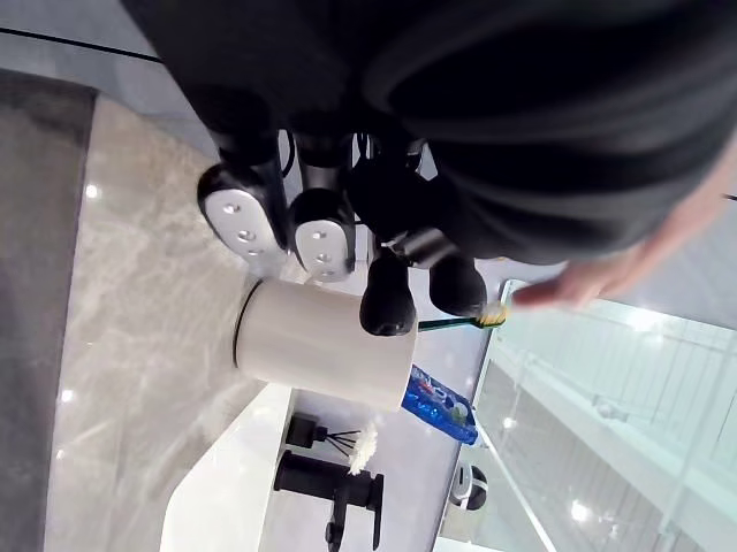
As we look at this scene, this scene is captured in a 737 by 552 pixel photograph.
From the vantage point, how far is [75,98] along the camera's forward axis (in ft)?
0.27

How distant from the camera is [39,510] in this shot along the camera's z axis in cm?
9.8

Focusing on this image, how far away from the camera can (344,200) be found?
9.6cm

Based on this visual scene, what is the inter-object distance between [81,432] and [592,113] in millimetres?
154

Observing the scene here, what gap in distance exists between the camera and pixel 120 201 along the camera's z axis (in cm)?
10.2

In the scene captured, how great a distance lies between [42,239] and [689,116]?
13.3 cm

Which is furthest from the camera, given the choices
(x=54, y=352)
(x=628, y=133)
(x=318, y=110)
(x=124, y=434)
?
(x=124, y=434)

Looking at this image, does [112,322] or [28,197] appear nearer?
[28,197]

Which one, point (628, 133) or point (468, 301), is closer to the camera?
point (628, 133)

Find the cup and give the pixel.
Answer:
(324, 345)

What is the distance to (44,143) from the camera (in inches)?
3.23

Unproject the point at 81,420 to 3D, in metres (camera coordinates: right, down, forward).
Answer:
(-0.093, 0.041, 0.107)

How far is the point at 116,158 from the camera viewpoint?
3.82 inches

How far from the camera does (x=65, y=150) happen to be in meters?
0.09

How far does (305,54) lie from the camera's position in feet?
0.18

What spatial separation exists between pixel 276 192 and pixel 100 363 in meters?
0.08

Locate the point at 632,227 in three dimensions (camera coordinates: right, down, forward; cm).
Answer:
(4.4, -1.1, 6.0)
